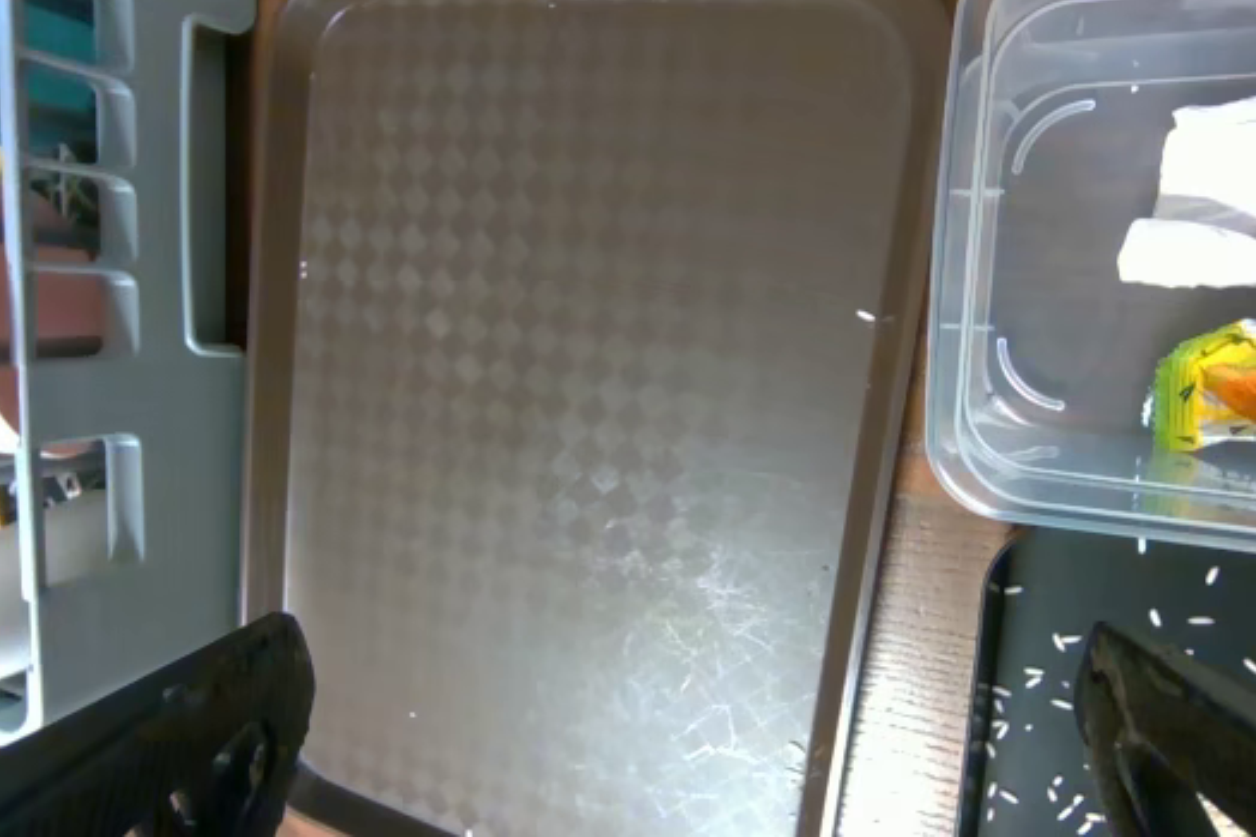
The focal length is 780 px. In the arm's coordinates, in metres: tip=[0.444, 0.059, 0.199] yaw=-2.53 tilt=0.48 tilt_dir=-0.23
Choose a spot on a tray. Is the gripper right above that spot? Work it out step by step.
Tray: at (598, 166)
Where the gripper would land: (868, 456)
Offset right in the image: about -0.108 m
Offset up in the image: about 0.112 m
Image right, in the arm's axes = (cos(yaw), sin(yaw)) = (cos(-2.53), sin(-2.53)) = (-0.819, -0.574)
Image up, in the arm's axes = (-sin(yaw), cos(yaw)) = (0.574, -0.819)
Move = offset right * image right + offset up * image up = -0.108 * (-0.819, -0.574) + 0.112 * (0.574, -0.819) = (0.153, -0.030) m
Target = tip + move = (0.444, 0.059) + (0.153, -0.030) = (0.597, 0.029) m
Distance to move = sqrt(0.153^2 + (-0.030)^2) = 0.156 m
Lined up (within 0.02 m)? 0.156 >= 0.02, so no
